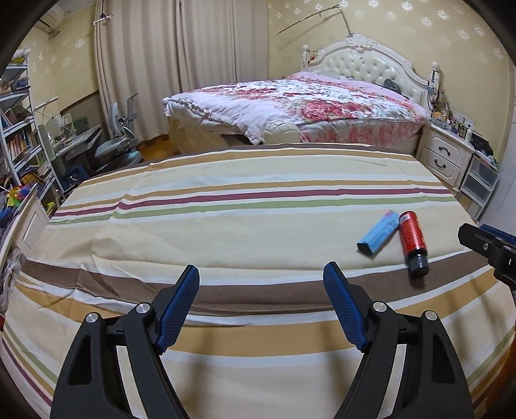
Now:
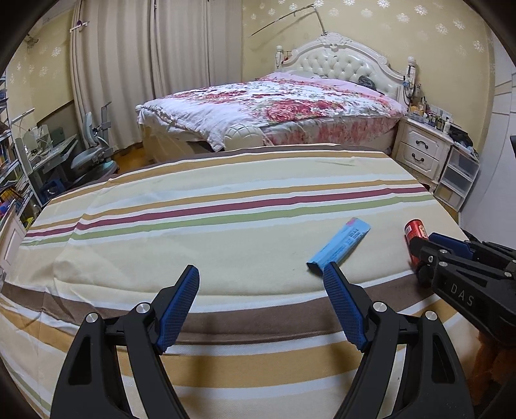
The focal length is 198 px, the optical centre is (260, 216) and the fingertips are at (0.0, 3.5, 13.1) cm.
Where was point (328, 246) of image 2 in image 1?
[373, 231]
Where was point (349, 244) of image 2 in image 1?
[389, 231]
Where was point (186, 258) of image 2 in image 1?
[244, 237]
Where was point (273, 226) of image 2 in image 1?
[324, 213]
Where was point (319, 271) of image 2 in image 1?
[368, 251]
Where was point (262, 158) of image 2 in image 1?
[306, 153]
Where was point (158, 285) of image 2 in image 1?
[217, 261]
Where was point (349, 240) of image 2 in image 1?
[389, 228]
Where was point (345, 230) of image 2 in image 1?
[385, 220]
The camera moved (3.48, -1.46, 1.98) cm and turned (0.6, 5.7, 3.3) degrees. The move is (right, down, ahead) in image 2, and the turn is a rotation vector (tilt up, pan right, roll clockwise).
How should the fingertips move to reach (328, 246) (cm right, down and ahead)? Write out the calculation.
Same point in image 1: (373, 231)
Lens distortion: too large to triangulate
Estimated depth ≈ 15.9 cm
Right of the camera ≈ 5.7 cm
Down from the camera ≈ 2.5 cm
From the fingertips = (right, down, depth) − fingertips = (5.7, 2.5, 15.9) − (0.0, 3.5, 13.1) = (5.7, -1.0, 2.8) cm
If I closed now, would that point be between the fingertips? no
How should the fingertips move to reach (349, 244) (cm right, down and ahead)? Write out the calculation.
Same point in image 1: (389, 231)
Lens distortion: large, but it mostly cancels out here
With the camera's turn undone = (389, 231) rotated by (-0.6, -5.7, -3.3) degrees = (363, 226)
Parallax in y = 226 − 244 = -18 px
Pixels from centre = 226 − 216 = 10 px
Depth = (focal length × move down − pixels from centre × move ahead) ÷ parallax = (198 × (-1.46) − 10 × 1.98) ÷ (-18) = (-289.08 − 19.8) ÷ (-18) = -308.88 ÷ (-18) = 17.2 cm
Right of the camera ≈ 8.4 cm
Down from the camera ≈ 2.6 cm
From the fingertips = (right, down, depth) − fingertips = (8.4, 2.6, 17.2) − (0.0, 3.5, 13.1) = (8.4, -0.9, 4.1) cm
If I closed now, would that point be between the fingertips? no
